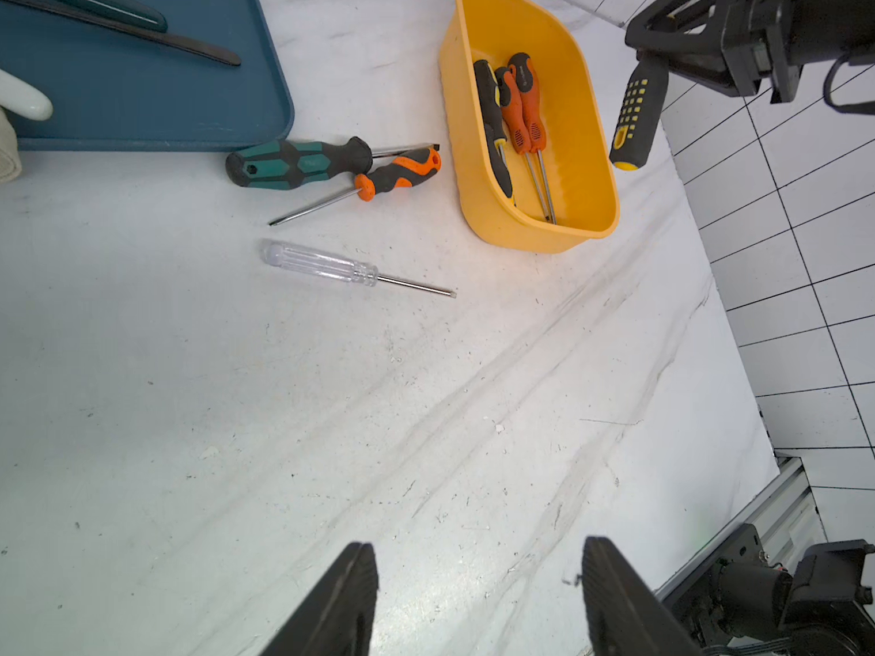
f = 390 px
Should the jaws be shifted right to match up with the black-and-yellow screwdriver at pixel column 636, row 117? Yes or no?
yes
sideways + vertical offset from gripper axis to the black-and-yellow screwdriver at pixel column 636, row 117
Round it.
right by 0.10 metres, then up by 0.09 metres
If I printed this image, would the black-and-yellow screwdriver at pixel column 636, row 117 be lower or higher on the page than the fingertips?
higher
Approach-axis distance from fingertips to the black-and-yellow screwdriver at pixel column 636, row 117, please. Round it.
around 0.21 metres
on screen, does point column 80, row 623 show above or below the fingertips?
below
